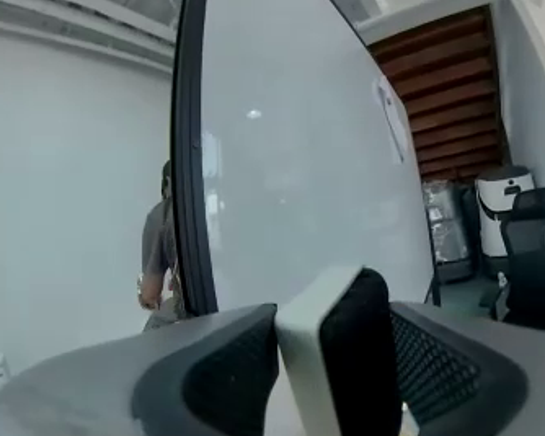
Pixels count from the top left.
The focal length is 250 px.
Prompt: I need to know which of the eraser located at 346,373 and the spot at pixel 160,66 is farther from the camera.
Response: the spot at pixel 160,66

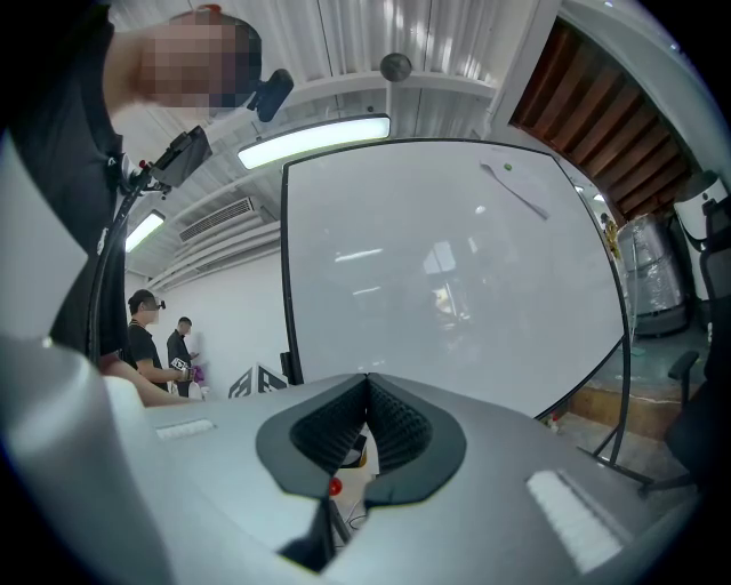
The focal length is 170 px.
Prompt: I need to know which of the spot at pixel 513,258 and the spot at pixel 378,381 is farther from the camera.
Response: the spot at pixel 513,258

